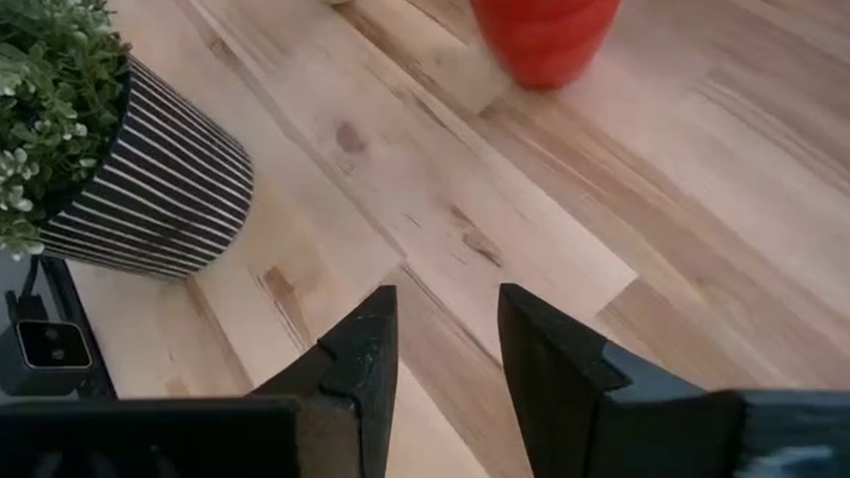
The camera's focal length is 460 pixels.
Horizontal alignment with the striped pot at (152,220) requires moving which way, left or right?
Left.
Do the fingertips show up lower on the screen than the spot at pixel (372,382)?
No.
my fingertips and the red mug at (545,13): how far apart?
~18.3 cm.
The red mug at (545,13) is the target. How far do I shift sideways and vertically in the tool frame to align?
Right by 5.9 cm, up by 7.6 cm.
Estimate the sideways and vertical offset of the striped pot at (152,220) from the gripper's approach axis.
Left by 16.6 cm, down by 3.7 cm.
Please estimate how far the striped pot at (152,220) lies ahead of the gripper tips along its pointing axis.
~16.3 cm.
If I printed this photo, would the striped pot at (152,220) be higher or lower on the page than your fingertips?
Higher.
